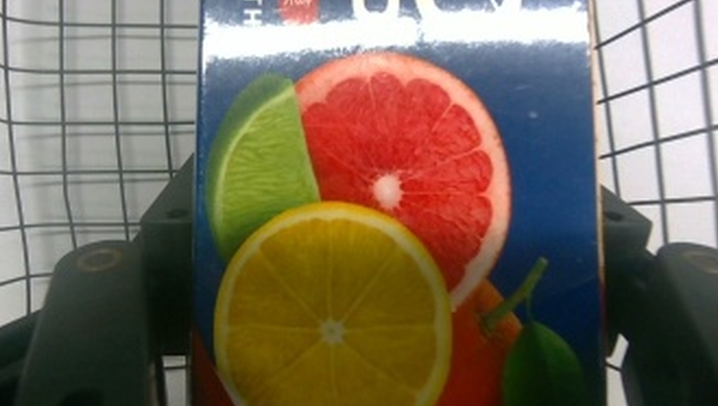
farther item, the spot at pixel <145, 60> vs the spot at pixel <653, 73>:
the spot at pixel <653, 73>
the spot at pixel <22, 3> z-depth:
120 mm
the spot at pixel <690, 193> camera range:
150 mm
depth reading for the spot at pixel <692, 138>:
151 mm
distance the spot at pixel <31, 42> to the spot at pixel <690, 193>:
196 mm
the spot at pixel <195, 33> depth (from camera):
126 mm
camera-to-spot at pixel <31, 42> distance:
120 mm
